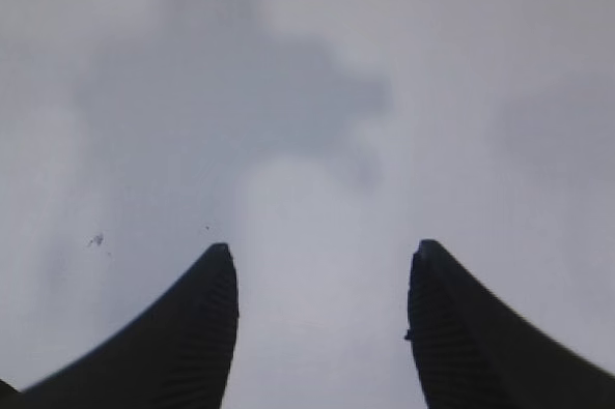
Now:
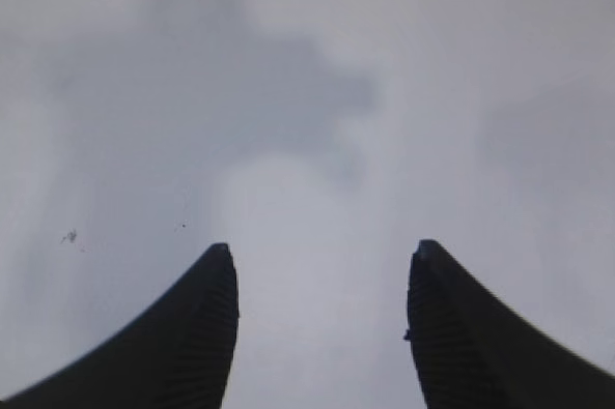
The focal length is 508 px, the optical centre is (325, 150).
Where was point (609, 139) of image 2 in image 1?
out of view
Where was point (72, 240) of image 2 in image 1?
[99, 244]
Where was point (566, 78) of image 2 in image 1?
[592, 71]
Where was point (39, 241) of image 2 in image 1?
[69, 245]
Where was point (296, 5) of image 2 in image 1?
[314, 6]
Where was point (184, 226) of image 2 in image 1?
[208, 228]
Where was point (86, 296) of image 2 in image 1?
[115, 299]
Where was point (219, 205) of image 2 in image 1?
[242, 207]
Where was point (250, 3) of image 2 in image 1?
[269, 5]
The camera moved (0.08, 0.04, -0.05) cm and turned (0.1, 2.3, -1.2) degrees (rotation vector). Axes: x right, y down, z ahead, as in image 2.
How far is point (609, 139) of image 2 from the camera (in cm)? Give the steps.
Same point in image 1: out of view, so can't triangulate
Estimated depth ~ 30.4 cm
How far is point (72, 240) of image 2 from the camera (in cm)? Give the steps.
Same point in image 1: (99, 244)
Lens distortion: small
Without the rotation = (99, 244) rotated by (-0.1, -2.3, 1.2) degrees = (72, 242)
Disparity in y = 242 - 240 = 2 px, too small to triangulate
Estimated depth ~ 26.7 cm
